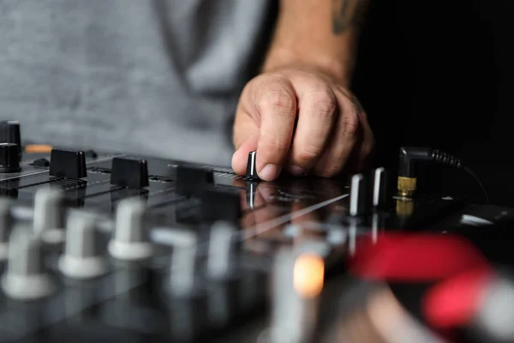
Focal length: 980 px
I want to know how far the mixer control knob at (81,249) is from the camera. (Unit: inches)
The mixer control knob at (81,249) sits about 12.9 inches away.
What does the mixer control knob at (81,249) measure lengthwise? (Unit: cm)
That's around 2.2 centimetres.
